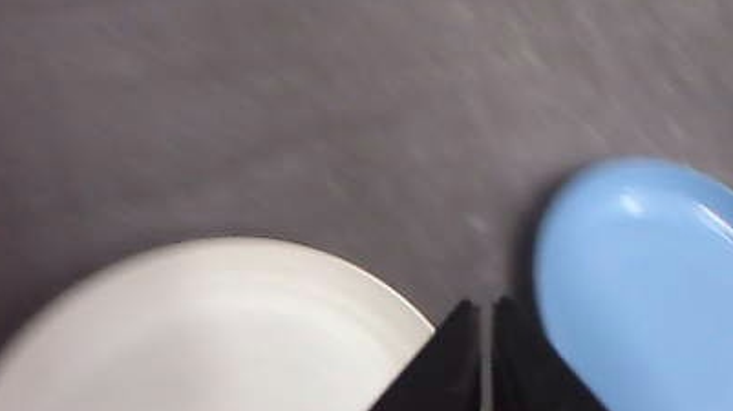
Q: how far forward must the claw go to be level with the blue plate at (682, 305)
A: The along-axis distance from the fingertips to the blue plate at (682, 305) works out to 0.309 meters.
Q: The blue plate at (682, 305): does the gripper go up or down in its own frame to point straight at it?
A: For pointing at the blue plate at (682, 305), the required vertical shift in gripper coordinates is down.
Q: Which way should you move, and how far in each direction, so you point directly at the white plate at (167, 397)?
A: Relative to where the gripper currently aims, the white plate at (167, 397) lies 0.135 meters to the left and 0.158 meters down.
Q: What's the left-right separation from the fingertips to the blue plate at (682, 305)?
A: The horizontal offset in the image from the tool tip to the blue plate at (682, 305) is 0.112 meters to the right.
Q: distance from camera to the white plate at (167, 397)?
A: The distance between the camera and the white plate at (167, 397) comes out to 0.349 meters.
